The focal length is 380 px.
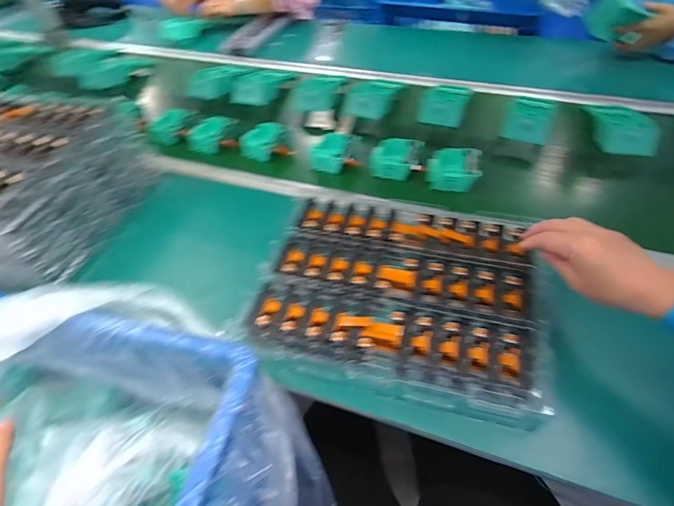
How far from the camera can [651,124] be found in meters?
0.662

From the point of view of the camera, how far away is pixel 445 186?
63.7 cm

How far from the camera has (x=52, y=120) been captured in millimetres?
662

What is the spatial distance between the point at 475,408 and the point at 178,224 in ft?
2.053

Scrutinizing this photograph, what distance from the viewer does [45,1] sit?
132.6 cm

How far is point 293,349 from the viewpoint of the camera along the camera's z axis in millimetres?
469

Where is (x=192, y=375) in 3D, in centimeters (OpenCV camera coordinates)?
(-17.1, 14.8, 47.5)

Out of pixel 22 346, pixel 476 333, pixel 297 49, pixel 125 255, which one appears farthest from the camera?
pixel 297 49

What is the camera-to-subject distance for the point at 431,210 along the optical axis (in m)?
0.570

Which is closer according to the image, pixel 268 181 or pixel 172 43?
pixel 268 181

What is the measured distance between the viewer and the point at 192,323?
53.2cm

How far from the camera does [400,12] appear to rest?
1349mm

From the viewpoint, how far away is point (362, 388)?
440 mm

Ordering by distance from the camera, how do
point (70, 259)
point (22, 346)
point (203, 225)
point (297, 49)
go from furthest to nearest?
1. point (297, 49)
2. point (203, 225)
3. point (70, 259)
4. point (22, 346)

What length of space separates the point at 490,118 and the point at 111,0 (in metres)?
1.528

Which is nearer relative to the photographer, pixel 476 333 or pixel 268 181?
pixel 476 333

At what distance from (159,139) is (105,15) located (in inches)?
41.09

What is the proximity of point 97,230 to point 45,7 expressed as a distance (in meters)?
1.160

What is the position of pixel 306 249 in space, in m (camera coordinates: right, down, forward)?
(-0.042, -0.004, 0.554)

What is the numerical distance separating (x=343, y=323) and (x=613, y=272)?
291mm

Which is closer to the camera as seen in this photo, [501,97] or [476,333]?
[476,333]

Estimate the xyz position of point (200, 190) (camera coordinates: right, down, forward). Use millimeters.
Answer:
(-262, -123, 770)

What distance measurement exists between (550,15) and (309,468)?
1.227m
